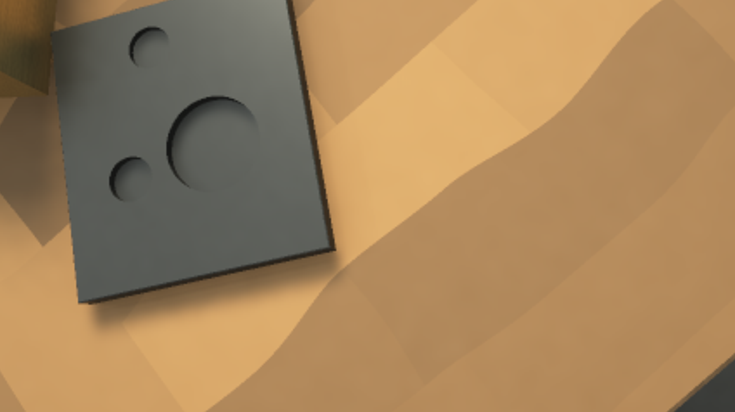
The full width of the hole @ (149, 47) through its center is 1.9 cm.
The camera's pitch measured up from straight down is 17°.
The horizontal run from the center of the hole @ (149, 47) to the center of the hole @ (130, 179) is 5.9 cm.
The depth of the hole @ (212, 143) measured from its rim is 0.4 cm.
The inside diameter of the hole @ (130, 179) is 2.0 cm.
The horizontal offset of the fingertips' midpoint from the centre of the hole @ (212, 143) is 15.3 cm.
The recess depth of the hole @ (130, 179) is 0.4 cm.
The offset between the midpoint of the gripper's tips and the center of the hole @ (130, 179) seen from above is 17.2 cm.
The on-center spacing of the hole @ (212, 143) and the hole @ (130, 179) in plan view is 3.9 cm.
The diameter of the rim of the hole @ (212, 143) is 4.2 cm.
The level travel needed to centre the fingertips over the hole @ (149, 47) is 20.7 cm.
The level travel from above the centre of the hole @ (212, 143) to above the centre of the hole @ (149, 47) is 5.5 cm.
